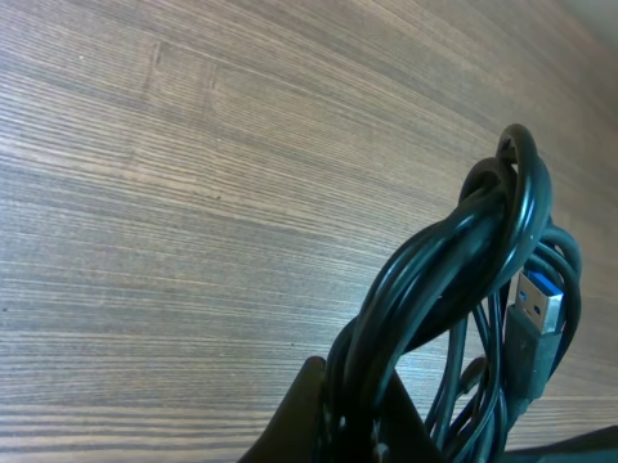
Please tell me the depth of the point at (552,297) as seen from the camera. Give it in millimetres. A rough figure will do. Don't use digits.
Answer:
one hundred six millimetres
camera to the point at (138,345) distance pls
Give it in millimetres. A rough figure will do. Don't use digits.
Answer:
two hundred fifty-two millimetres
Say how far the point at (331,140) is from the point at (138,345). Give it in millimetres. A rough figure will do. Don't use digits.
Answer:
one hundred ninety-six millimetres
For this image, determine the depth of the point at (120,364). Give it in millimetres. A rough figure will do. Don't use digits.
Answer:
two hundred forty-seven millimetres
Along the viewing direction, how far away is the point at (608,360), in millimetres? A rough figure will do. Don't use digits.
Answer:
four hundred ninety-seven millimetres
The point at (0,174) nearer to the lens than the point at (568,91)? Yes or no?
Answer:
yes
